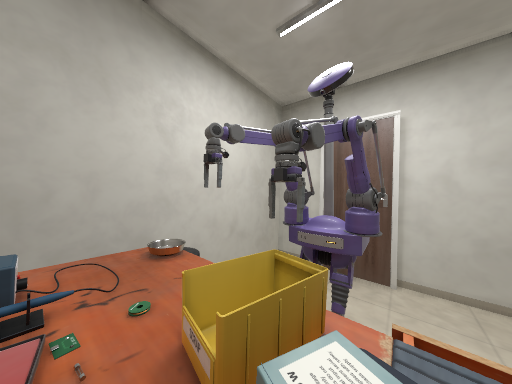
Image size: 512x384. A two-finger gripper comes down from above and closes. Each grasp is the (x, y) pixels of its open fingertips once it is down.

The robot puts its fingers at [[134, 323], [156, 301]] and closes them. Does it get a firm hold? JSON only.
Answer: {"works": false, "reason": "slips"}

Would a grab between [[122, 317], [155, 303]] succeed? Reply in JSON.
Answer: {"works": true}

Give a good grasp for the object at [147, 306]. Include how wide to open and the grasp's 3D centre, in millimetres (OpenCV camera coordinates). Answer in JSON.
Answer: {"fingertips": [[121, 314], [156, 305]], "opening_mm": 65, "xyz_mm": [-258, 261, 400]}

